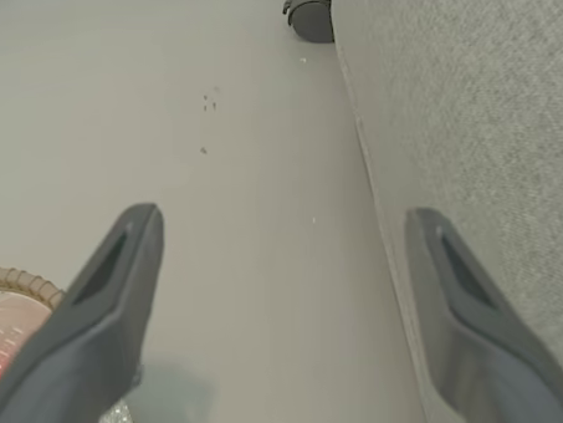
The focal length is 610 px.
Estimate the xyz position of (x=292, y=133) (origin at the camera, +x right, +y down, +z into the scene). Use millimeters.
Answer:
(10, -69, 538)

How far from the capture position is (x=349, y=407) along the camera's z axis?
16.34 inches

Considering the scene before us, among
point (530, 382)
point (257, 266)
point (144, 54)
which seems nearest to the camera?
point (530, 382)

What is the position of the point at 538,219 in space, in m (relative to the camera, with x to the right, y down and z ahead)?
(0.065, 0.002, 0.156)

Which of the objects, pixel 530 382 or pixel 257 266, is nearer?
pixel 530 382

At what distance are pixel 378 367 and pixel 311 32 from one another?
1.072 ft

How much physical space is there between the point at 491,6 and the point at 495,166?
0.154ft

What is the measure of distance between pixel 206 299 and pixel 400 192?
237 mm

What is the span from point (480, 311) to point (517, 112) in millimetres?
95

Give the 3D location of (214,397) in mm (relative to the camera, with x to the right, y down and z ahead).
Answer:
(-46, 128, 428)

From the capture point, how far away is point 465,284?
93 mm

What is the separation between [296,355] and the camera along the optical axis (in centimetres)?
43.7

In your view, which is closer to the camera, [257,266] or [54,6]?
[257,266]

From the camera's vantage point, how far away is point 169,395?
43.1 cm

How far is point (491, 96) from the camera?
6.90 inches

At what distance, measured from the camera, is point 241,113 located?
1.825ft

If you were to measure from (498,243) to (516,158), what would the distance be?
25 mm

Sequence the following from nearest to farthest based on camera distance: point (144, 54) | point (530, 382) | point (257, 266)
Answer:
point (530, 382), point (257, 266), point (144, 54)

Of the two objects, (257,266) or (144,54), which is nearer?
(257,266)

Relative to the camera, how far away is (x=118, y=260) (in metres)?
0.095

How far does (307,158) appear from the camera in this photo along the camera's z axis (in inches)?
20.54

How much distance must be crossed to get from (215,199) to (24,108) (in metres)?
0.235

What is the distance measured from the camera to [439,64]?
0.203 meters
